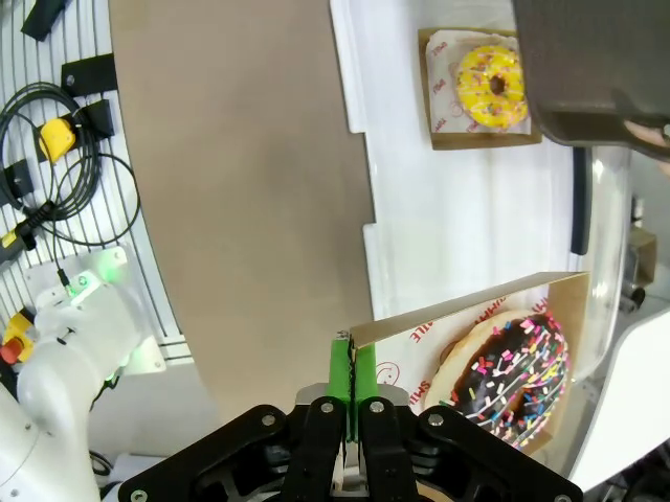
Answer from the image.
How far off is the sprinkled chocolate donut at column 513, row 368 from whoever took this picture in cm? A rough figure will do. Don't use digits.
Sixteen centimetres.
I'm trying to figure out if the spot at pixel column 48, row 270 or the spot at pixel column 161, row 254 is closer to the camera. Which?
The spot at pixel column 161, row 254.
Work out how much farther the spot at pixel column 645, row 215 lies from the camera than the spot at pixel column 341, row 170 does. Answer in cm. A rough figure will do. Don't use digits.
One hundred ten centimetres.
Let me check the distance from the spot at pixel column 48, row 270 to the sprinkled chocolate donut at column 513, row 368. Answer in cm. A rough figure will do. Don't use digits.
Sixty-eight centimetres.
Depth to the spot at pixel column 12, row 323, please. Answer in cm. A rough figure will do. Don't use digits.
Fifty-one centimetres.
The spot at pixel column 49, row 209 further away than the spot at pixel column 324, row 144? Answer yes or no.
Yes.
